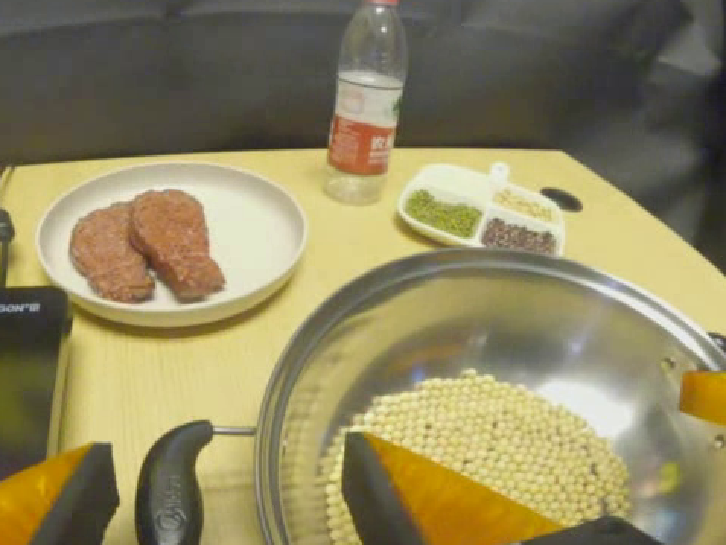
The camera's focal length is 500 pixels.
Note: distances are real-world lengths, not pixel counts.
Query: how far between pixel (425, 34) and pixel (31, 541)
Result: 624mm
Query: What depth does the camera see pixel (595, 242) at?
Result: 486mm
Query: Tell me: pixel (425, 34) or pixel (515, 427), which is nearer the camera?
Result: Pixel (515, 427)
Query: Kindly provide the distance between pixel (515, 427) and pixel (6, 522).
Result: 251mm
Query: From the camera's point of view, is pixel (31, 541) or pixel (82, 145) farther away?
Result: Pixel (82, 145)
